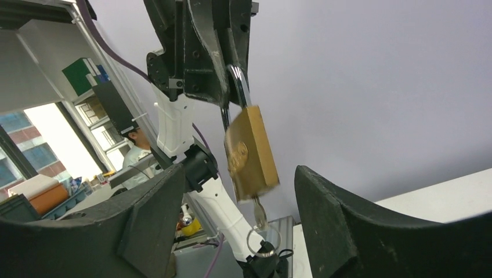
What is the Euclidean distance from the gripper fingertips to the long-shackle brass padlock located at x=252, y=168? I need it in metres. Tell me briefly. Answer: The distance from the fingertips to the long-shackle brass padlock located at x=252, y=168 is 0.008 metres.
